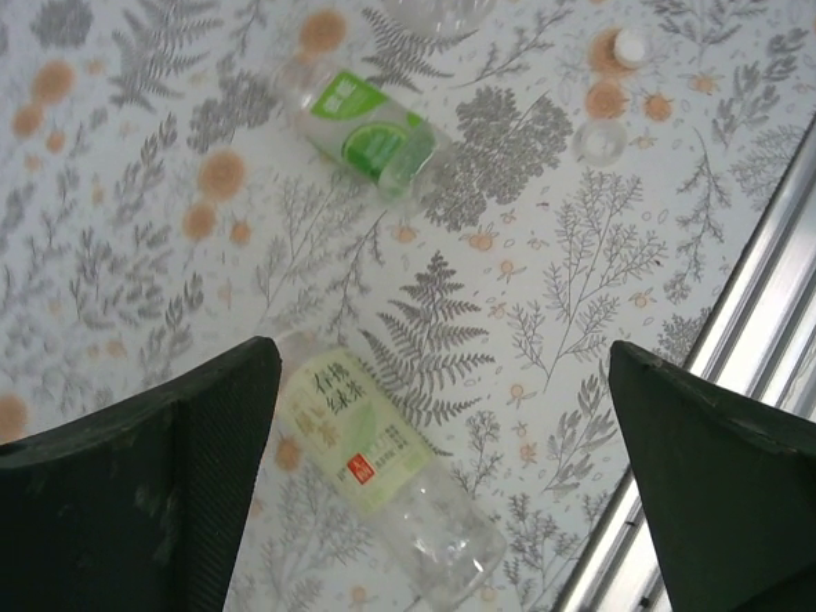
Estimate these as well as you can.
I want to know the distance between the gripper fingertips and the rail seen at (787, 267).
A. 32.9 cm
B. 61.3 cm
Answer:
A
